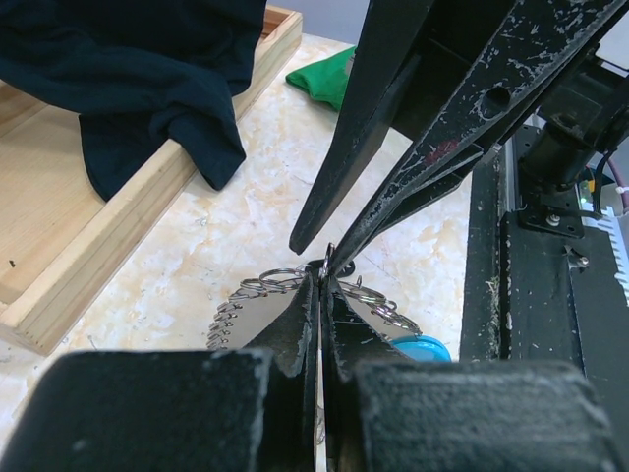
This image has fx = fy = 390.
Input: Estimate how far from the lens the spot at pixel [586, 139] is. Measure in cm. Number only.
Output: 37
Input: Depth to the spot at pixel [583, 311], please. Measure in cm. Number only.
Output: 35
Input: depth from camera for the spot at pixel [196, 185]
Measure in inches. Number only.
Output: 16
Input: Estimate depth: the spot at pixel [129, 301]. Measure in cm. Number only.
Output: 32
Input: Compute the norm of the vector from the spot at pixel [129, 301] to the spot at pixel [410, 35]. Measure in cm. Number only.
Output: 30
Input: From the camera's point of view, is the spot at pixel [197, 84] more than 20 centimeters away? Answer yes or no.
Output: yes
